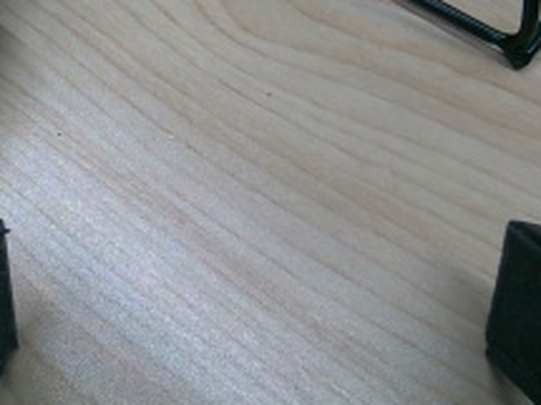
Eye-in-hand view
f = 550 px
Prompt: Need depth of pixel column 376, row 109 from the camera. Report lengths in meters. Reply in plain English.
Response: From the viewpoint of this photo, pixel column 376, row 109 is 0.126 metres away.

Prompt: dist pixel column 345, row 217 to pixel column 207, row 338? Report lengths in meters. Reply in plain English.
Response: The Euclidean distance from pixel column 345, row 217 to pixel column 207, row 338 measures 0.037 metres.

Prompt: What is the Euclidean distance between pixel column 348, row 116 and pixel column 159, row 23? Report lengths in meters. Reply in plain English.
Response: Taking depth into account, pixel column 348, row 116 and pixel column 159, row 23 are 0.052 metres apart.

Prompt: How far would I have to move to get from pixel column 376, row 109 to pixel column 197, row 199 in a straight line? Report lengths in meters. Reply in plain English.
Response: From pixel column 376, row 109 to pixel column 197, row 199 it is 0.046 metres.

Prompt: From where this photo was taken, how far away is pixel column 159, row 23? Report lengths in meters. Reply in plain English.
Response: The z-distance from the camera to pixel column 159, row 23 is 0.133 metres.

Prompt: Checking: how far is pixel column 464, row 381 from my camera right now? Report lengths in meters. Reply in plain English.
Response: Pixel column 464, row 381 is at a depth of 0.099 metres.

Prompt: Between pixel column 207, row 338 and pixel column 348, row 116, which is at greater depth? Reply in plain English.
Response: Of pixel column 207, row 338 and pixel column 348, row 116, the one farther from the camera is pixel column 348, row 116.

